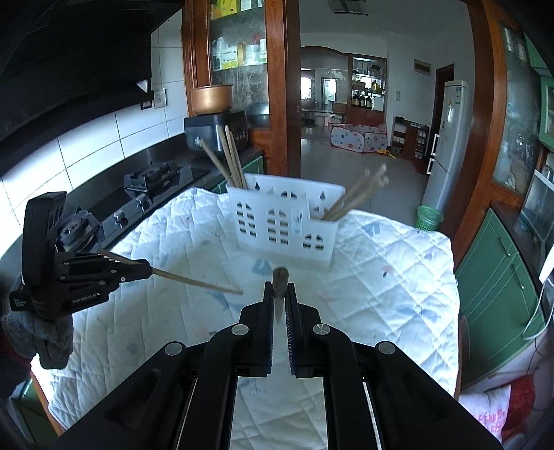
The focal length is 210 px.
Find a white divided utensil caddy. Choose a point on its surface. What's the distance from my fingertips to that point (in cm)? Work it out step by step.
Where the fingertips would meet: at (277, 294), depth ~ 12.9 cm
White divided utensil caddy: at (276, 216), depth ~ 34.3 cm
Forward = object depth - fingertip depth = 34.3 - 12.9 = 21.4 cm
Right of the fingertips ~ -0.1 cm
Down from the fingertips ~ -6.7 cm
Distance = sqrt(forward**2 + right**2 + down**2) = sqrt(21.4**2 + (-0.1)**2 + (-6.7)**2) = 22.4 cm
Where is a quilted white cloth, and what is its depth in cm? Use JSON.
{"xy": [389, 281], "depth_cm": 35.0}
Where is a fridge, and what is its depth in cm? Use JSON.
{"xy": [449, 146], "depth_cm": 126.8}
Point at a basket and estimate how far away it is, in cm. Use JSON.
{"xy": [429, 217], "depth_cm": 150.5}
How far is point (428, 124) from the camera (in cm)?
291.6
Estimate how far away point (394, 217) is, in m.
1.898
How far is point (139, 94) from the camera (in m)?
0.722
